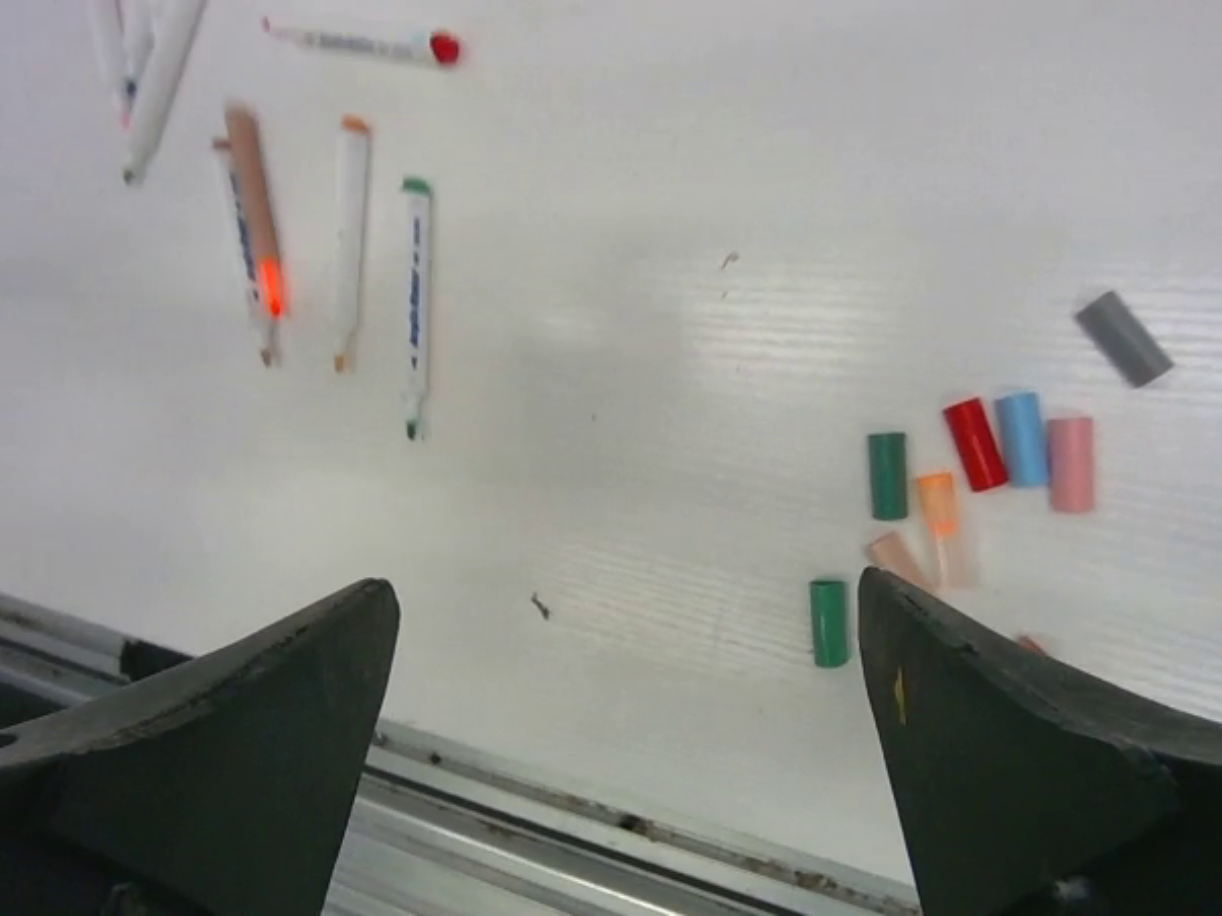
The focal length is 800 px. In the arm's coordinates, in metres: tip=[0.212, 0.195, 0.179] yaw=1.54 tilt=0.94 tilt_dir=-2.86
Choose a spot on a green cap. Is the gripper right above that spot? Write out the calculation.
Green cap: at (888, 477)
Where the gripper would land: (804, 543)
Offset right in the image ≈ 0.030 m
Offset up in the image ≈ 0.024 m
Image right, in the arm's axes = (cos(yaw), sin(yaw)) = (cos(1.54), sin(1.54)) = (0.031, 1.000)
Image up, in the arm's axes = (-sin(yaw), cos(yaw)) = (-1.000, 0.031)
Move = offset right * image right + offset up * image up = 0.030 * (0.031, 1.000) + 0.024 * (-1.000, 0.031) = (-0.023, 0.031) m
New position = tip + move = (0.212, 0.195) + (-0.023, 0.031) = (0.189, 0.226) m
Length of the move = sqrt((-0.023)^2 + 0.031^2) = 0.039 m
Lined up (within 0.02 m)? 0.039 >= 0.02, so no
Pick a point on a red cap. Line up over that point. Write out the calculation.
Red cap: at (965, 416)
Where the gripper would land: (804, 543)
Offset right in the image ≈ 0.056 m
Offset up in the image ≈ 0.043 m
Image right, in the arm's axes = (cos(yaw), sin(yaw)) = (cos(1.54), sin(1.54)) = (0.031, 1.000)
Image up, in the arm's axes = (-sin(yaw), cos(yaw)) = (-1.000, 0.031)
Move = offset right * image right + offset up * image up = 0.056 * (0.031, 1.000) + 0.043 * (-1.000, 0.031) = (-0.041, 0.057) m
New position = tip + move = (0.212, 0.195) + (-0.041, 0.057) = (0.171, 0.252) m
Length of the move = sqrt((-0.041)^2 + 0.057^2) = 0.070 m
Lined up before moving (within 0.02 m)? 0.070 >= 0.02, so no
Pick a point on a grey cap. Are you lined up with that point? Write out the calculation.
Grey cap: at (1115, 329)
Where the gripper would land: (804, 543)
Offset right in the image ≈ 0.099 m
Offset up in the image ≈ 0.067 m
Image right, in the arm's axes = (cos(yaw), sin(yaw)) = (cos(1.54), sin(1.54)) = (0.031, 1.000)
Image up, in the arm's axes = (-sin(yaw), cos(yaw)) = (-1.000, 0.031)
Move = offset right * image right + offset up * image up = 0.099 * (0.031, 1.000) + 0.067 * (-1.000, 0.031) = (-0.064, 0.101) m
New position = tip + move = (0.212, 0.195) + (-0.064, 0.101) = (0.148, 0.296) m
Length of the move = sqrt((-0.064)^2 + 0.101^2) = 0.120 m
Lined up (within 0.02 m)? 0.120 >= 0.02, so no
